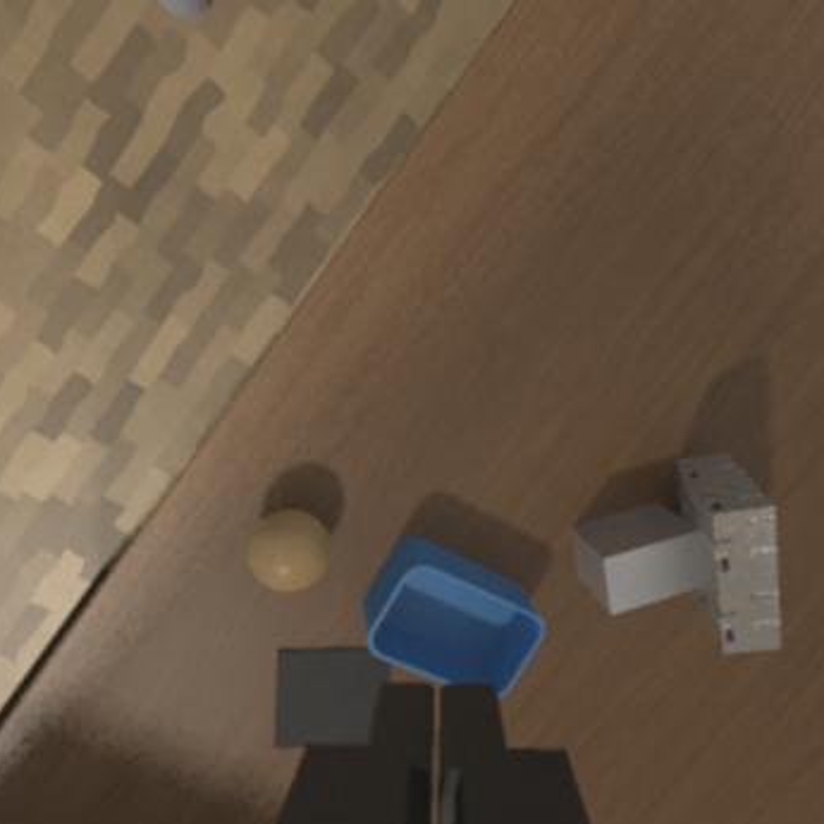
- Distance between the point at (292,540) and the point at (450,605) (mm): 155
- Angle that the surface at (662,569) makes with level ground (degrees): 0
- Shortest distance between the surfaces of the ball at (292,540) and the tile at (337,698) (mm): 73
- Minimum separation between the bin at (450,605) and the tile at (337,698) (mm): 15
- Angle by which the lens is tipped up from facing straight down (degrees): 15
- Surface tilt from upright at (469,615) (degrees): 90
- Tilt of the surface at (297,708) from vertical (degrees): 90
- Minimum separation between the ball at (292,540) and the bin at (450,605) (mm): 46
